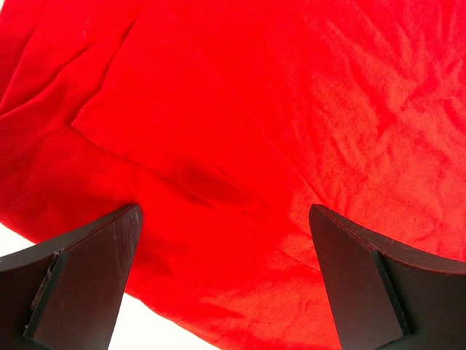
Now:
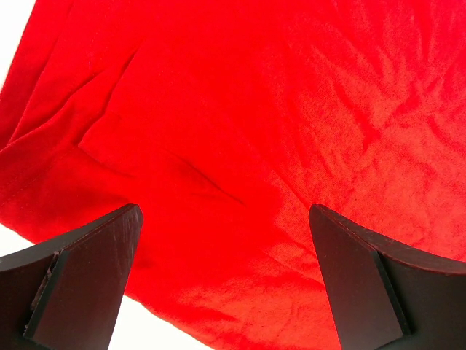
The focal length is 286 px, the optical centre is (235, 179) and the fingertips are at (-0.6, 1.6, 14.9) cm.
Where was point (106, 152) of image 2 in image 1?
[104, 133]
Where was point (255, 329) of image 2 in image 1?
[262, 326]
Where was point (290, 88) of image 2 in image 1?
[304, 67]
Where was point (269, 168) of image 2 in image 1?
[280, 155]
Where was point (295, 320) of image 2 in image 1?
[304, 316]
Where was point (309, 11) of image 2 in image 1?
out of view
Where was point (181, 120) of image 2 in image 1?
[187, 100]
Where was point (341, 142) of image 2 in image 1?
[355, 127]
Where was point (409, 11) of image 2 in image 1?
out of view
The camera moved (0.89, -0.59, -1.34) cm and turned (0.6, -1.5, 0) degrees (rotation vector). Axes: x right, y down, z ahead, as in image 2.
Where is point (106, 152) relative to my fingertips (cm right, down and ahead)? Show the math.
Match in image 1: (104, 133)
Lens distortion: small
With the camera's turn undone = (104, 133) rotated by (-0.6, 1.5, 0) degrees = (113, 137)
Parallax in y = 137 - 152 = -15 px
Pixels from centre = 137 - 179 = -42 px
Depth = (focal length * move down - pixels from centre * move ahead) / parallax = (286 * (-0.59) - (-42) * (-1.34)) / (-15) = (-168.74 - 56.28) / (-15) = -225.02 / (-15) = 15.0 cm
Right of the camera = (x - centre x) * depth / focal length = (106 - 235) * 15.0 / 286 = -6.8 cm
Down from the camera = (y - centre y) * depth / focal length = (152 - 179) * 15.0 / 286 = -1.4 cm
From the fingertips = (right, down, depth) - fingertips = (-6.8, -1.4, 15.0) - (-0.6, 1.6, 14.9) = (-6.2, -3.0, 0.1) cm
Between the fingers? no
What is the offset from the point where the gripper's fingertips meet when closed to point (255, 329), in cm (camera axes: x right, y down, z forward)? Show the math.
Match in image 1: (262, 326)
Lens distortion: small
With the camera's turn undone = (262, 326) rotated by (-0.6, 1.5, 0) degrees = (270, 330)
Parallax in x = 270 - 255 = 15 px
Pixels from centre = 270 - 235 = 35 px
Depth = (focal length * move right - pixels from centre * move ahead) / parallax = (286 * 0.89 - 35 * (-1.34)) / 15 = (254.54 - (-46.9)) / 15 = 301.44 / 15 = 20.1 cm
Right of the camera: about 1.5 cm
Down from the camera: about 10.7 cm
From the fingertips = (right, down, depth) - fingertips = (1.5, 10.7, 20.1) - (-0.6, 1.6, 14.9) = (2.1, 9.1, 5.2) cm
Between the fingers? no
